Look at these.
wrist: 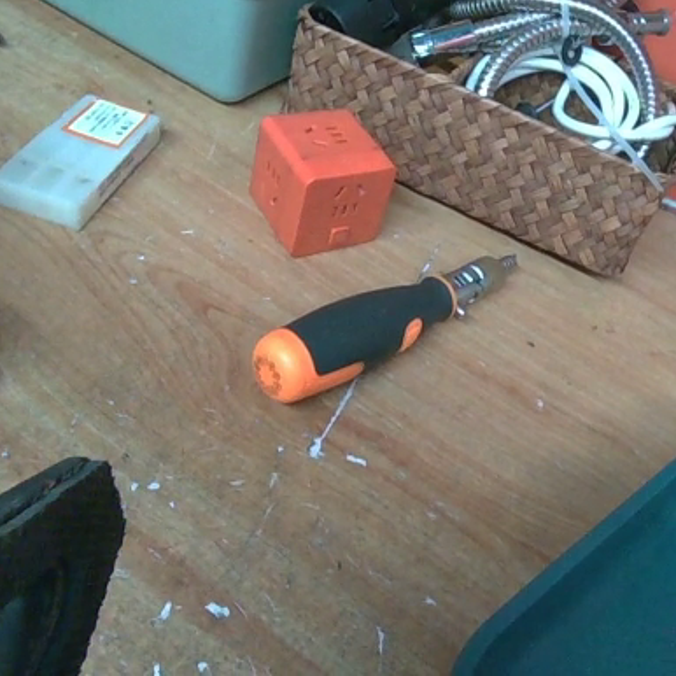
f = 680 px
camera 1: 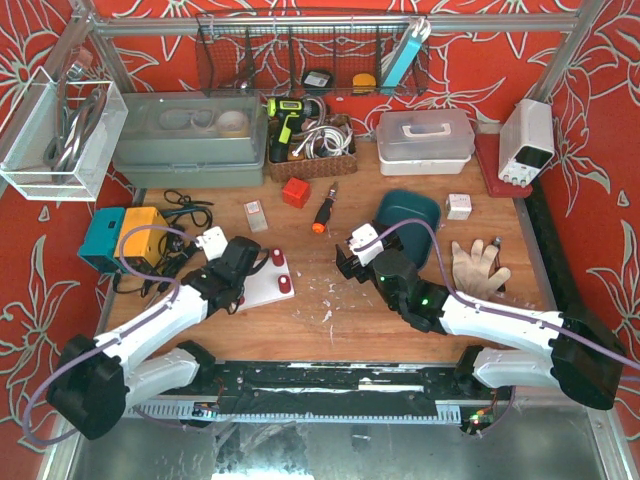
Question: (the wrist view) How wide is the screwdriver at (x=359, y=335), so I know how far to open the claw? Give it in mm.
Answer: 33

